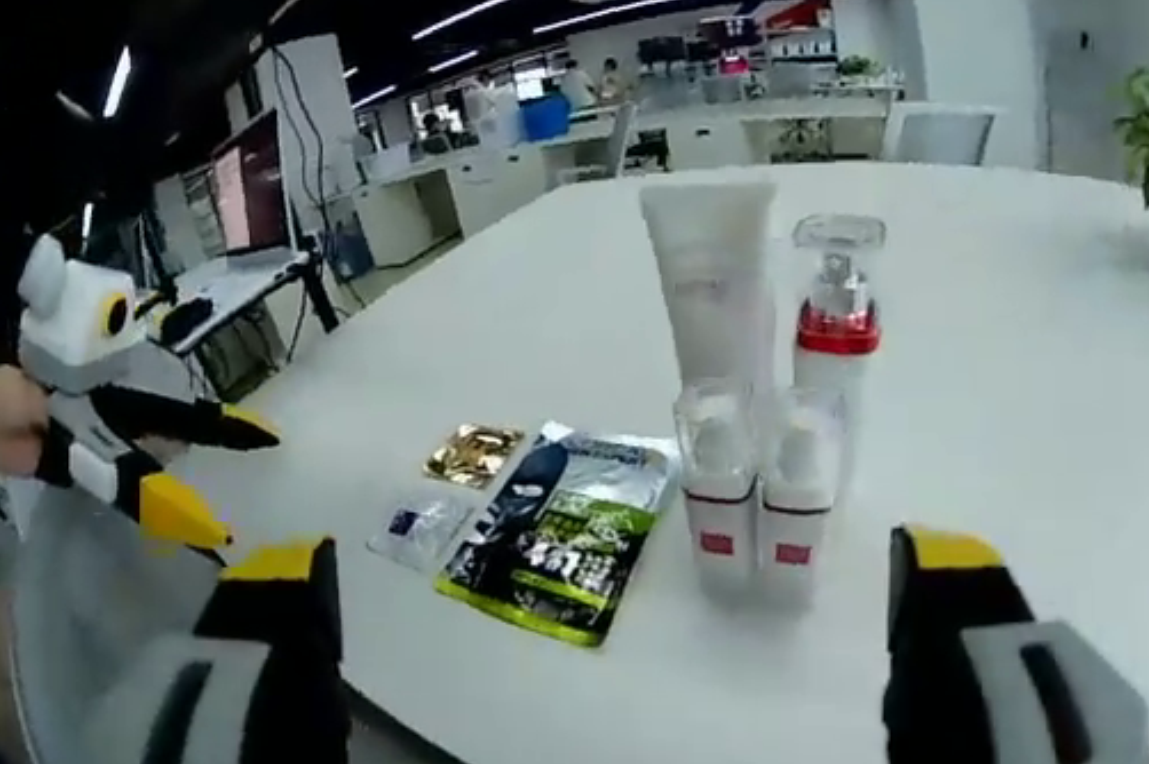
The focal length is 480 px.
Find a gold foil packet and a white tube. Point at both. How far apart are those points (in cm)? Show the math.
Gold foil packet: at (474, 454), depth ~ 36.3 cm
White tube: at (703, 227), depth ~ 19.6 cm
Difference across the image ~ 20.5 cm
Depth difference = 36.3 - 19.6 = 16.7 cm
Straight-line distance = sqrt(difference across the image**2 + depth difference**2) = sqrt(20.5**2 + 16.7**2) = 26.4 cm
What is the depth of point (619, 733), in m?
0.16
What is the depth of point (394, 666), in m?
0.20
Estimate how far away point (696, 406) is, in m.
0.18
